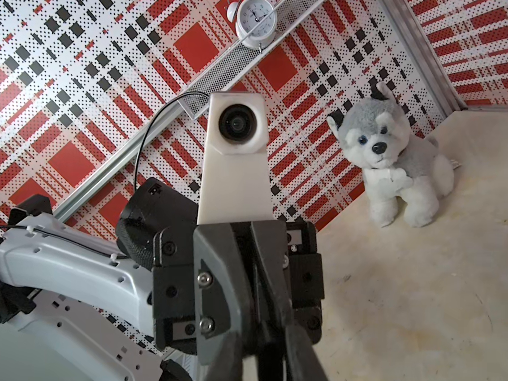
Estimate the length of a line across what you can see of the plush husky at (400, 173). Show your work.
Physical span ≈ 22.1 cm
Endpoints: (354, 105), (432, 220)
Span in pixels = √((432 - 354)² + (220 - 105)²) = 139 px
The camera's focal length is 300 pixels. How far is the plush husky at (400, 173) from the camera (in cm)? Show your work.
Distance from the camera = focal length · physical span / span in pixels = 300 · 22.1 / 139 = 47.7 cm
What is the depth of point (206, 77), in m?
0.66
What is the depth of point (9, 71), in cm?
61.3
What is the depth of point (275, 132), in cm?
72.4
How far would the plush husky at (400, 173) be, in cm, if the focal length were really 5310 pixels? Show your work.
Distance from the camera = focal length · physical span / span in pixels = 5310 · 22.1 / 139 = 844.3 cm
